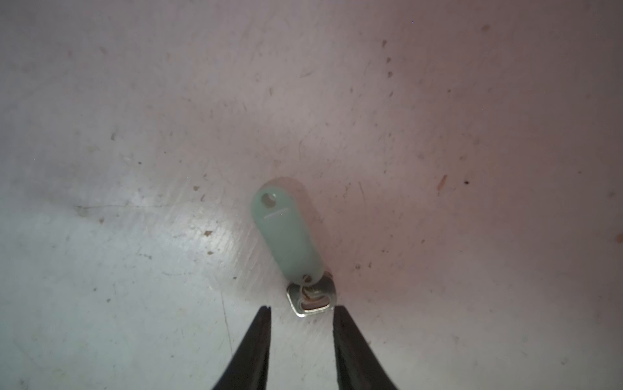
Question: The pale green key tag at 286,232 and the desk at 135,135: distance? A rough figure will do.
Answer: Around 8 centimetres.

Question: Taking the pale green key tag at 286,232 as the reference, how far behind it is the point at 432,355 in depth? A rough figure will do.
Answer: By about 2 centimetres.

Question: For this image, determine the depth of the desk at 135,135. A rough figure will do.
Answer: 9 centimetres.

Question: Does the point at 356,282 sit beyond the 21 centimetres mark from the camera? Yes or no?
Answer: No

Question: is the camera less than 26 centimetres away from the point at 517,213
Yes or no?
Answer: Yes

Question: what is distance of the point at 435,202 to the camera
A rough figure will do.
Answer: Estimated at 11 centimetres.

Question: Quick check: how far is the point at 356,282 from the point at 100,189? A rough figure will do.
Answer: approx 13 centimetres

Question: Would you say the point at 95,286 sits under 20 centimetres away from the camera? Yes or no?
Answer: Yes

